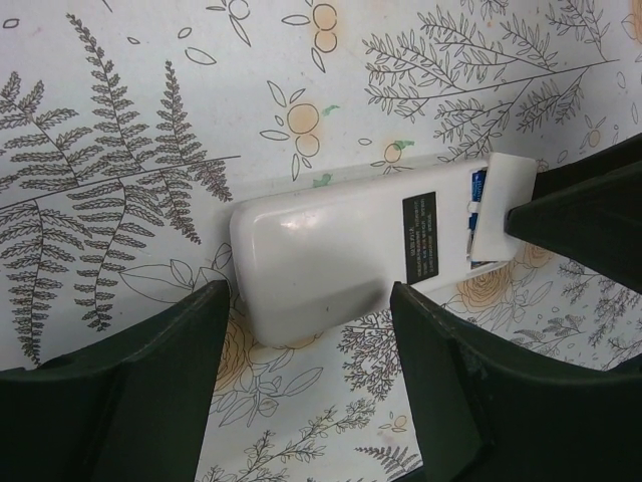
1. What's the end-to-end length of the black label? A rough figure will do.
36 mm.
